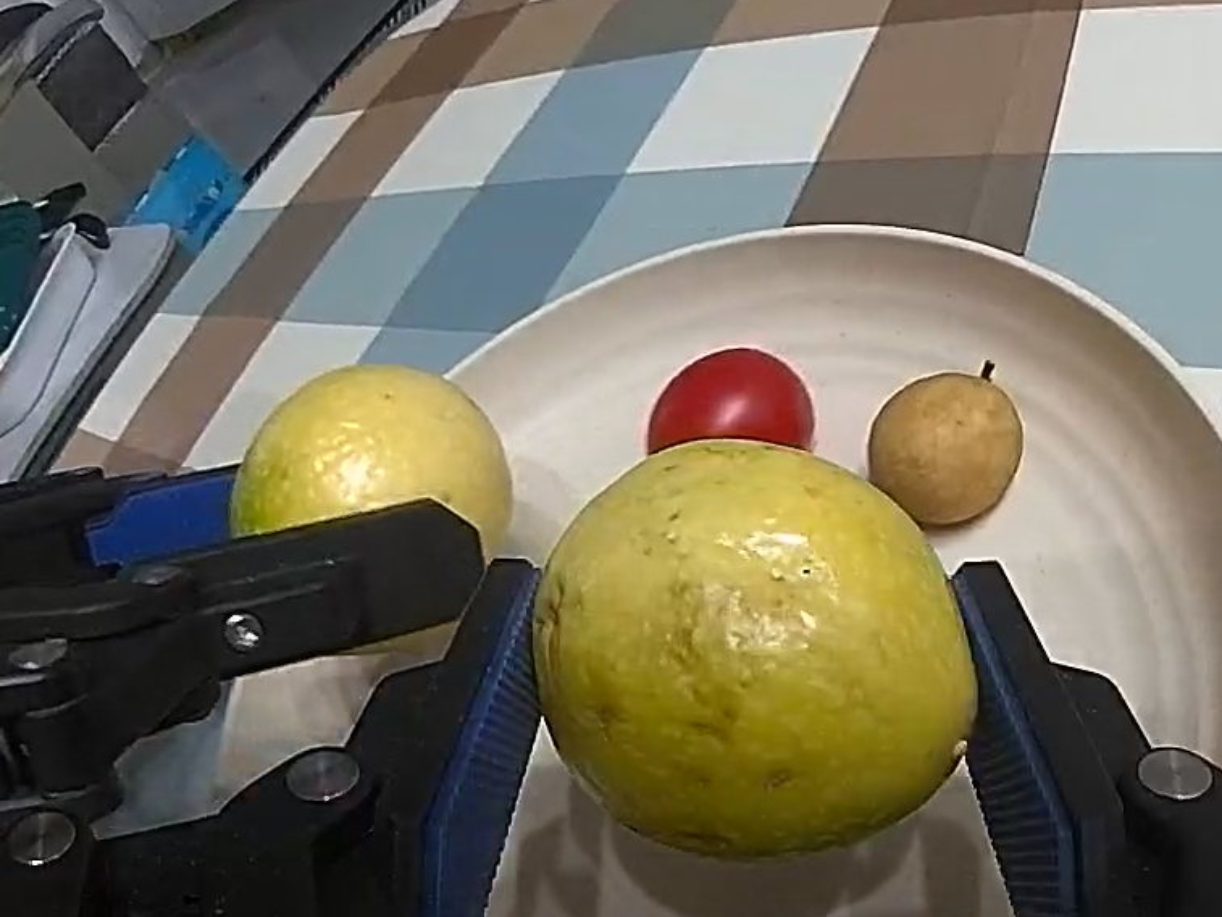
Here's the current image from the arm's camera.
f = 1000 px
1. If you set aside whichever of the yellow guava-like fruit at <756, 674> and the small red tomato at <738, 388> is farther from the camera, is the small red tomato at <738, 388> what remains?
no
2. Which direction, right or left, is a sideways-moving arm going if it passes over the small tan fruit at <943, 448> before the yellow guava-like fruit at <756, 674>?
left
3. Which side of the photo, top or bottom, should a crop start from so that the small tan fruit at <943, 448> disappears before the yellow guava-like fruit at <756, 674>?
top
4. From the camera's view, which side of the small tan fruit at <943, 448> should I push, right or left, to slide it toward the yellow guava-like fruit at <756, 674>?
right
